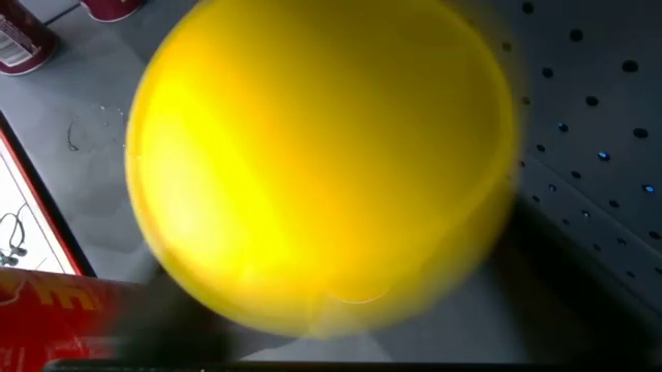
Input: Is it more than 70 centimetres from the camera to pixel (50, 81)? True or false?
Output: false
